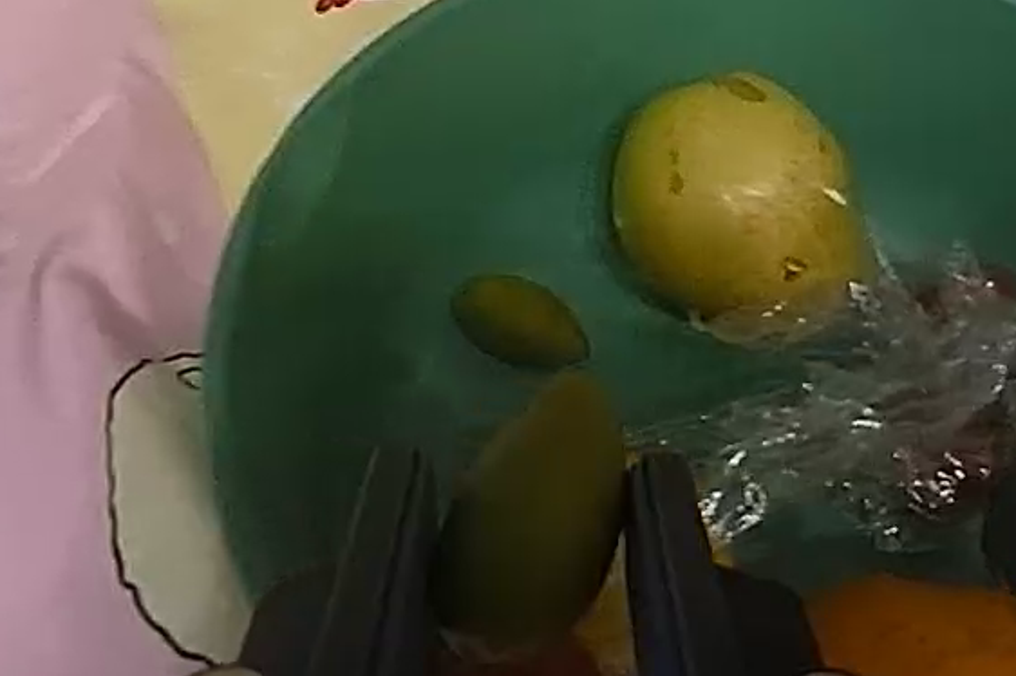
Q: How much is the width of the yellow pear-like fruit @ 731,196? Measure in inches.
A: 2.1in.
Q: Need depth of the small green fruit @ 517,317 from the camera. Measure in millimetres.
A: 245mm.
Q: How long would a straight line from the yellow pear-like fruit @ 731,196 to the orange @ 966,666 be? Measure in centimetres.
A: 10.8cm.
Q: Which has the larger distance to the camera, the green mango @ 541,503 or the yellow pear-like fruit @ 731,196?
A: The yellow pear-like fruit.
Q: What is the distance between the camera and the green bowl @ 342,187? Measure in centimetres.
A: 20.8cm.
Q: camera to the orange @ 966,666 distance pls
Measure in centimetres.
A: 15.2cm.
